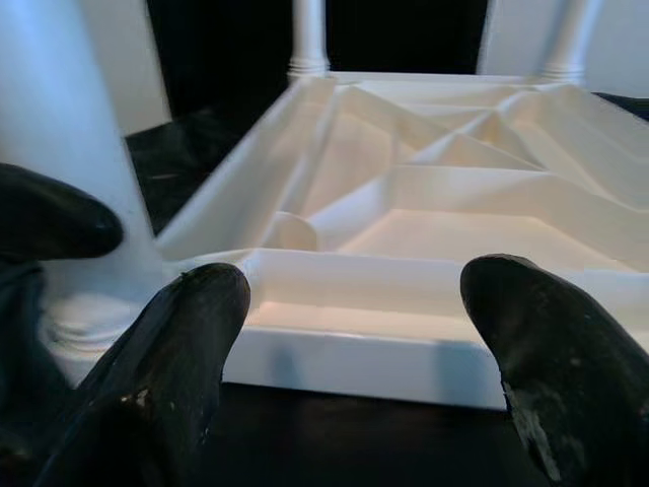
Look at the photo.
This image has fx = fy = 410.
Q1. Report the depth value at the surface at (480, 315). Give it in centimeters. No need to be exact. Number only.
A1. 9

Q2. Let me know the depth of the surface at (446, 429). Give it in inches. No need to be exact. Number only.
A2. 7

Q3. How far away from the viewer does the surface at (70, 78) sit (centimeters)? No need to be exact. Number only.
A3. 13

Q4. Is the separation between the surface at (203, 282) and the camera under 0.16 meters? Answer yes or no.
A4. yes

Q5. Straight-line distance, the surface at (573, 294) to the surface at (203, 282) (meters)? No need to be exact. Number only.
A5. 0.07

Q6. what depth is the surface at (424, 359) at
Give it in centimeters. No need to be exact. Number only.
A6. 16

